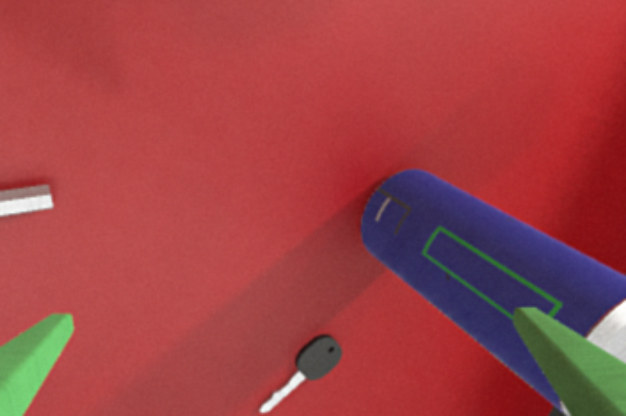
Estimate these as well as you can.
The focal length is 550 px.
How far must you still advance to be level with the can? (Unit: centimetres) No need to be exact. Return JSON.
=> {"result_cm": 7}
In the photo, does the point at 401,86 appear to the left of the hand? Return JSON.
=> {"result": false}
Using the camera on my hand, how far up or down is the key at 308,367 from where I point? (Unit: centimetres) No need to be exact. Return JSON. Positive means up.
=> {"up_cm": -12}
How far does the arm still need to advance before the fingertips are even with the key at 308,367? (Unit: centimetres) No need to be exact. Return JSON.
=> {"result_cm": 14}
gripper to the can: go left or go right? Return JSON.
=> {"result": "right"}
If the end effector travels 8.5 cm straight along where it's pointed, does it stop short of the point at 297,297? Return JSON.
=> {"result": true}
